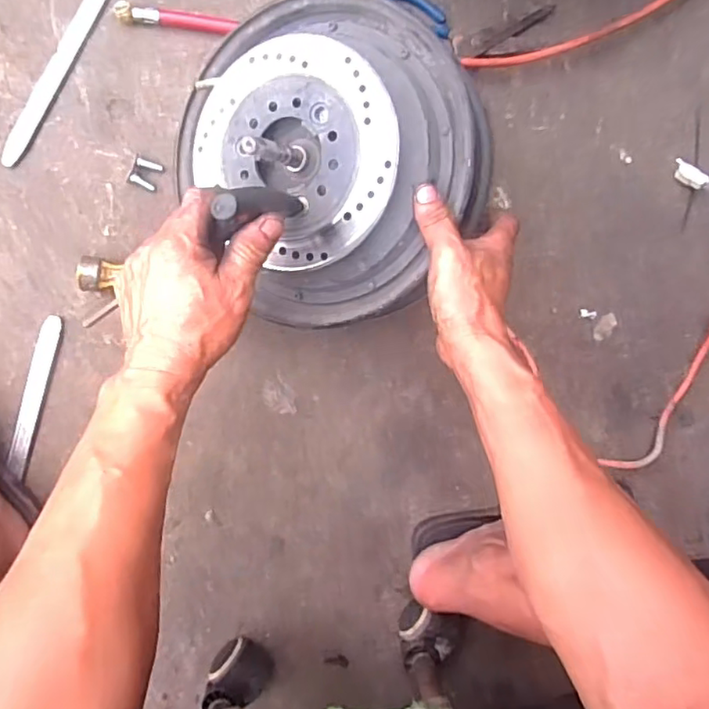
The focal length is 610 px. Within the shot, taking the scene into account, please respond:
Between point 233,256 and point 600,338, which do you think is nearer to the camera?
point 233,256

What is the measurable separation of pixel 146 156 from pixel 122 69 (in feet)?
0.291

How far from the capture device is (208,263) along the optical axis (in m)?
0.354

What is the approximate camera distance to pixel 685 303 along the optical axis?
0.680 meters

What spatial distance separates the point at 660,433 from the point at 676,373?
0.233 feet

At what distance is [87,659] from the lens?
0.879 ft

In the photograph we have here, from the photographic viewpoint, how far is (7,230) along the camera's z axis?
563 millimetres

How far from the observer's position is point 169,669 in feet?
2.013

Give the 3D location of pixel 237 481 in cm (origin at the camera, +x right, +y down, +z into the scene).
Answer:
(-11.7, 12.3, 61.1)

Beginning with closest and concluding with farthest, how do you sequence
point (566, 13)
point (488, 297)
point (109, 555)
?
1. point (109, 555)
2. point (488, 297)
3. point (566, 13)

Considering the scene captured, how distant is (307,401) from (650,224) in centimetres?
42.3

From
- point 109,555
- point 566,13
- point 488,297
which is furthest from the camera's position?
point 566,13

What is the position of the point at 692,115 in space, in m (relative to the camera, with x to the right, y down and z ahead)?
(0.379, -0.270, 0.672)

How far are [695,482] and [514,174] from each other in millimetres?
389

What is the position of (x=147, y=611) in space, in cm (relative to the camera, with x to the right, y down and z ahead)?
(-10.2, 12.4, 30.6)

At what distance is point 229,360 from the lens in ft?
1.954

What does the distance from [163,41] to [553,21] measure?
40.9cm

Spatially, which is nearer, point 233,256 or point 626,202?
point 233,256

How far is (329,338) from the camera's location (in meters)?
0.612

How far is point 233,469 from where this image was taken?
60.8 cm

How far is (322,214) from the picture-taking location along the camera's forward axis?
0.445m

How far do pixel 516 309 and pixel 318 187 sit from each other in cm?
29.7

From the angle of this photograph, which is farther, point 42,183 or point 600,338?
point 600,338
